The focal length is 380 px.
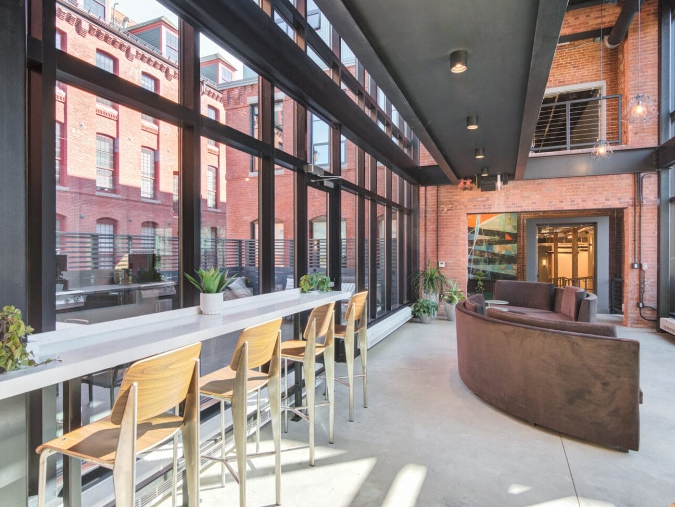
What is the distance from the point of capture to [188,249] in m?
2.49

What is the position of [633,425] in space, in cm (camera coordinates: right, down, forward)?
(215, 125, 272)

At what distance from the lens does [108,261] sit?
2444 mm

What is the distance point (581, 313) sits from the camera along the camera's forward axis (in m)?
5.51

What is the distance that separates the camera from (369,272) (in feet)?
19.2

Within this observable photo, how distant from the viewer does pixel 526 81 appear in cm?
342

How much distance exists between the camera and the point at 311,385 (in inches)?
103

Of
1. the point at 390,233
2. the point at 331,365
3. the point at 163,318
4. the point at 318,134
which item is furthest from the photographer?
the point at 390,233

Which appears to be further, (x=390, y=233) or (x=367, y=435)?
(x=390, y=233)

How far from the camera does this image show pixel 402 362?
4.98 meters

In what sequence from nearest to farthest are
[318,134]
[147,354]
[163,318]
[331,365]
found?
1. [147,354]
2. [163,318]
3. [331,365]
4. [318,134]

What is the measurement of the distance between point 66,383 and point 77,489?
0.47m

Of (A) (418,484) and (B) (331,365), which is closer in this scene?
(A) (418,484)

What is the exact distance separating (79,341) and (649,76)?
950 centimetres

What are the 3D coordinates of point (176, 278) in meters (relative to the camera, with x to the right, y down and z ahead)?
(-1.08, 0.17, 2.53)

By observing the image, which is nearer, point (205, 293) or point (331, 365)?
point (205, 293)

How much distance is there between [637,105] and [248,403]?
20.2 ft

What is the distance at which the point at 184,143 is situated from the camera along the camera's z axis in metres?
2.47

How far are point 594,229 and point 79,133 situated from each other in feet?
35.1

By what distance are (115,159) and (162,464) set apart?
1.89m

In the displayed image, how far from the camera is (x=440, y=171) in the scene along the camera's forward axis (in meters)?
8.02

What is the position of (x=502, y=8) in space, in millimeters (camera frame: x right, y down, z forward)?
(1061, -1572, 2413)

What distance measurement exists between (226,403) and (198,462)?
4.64 ft
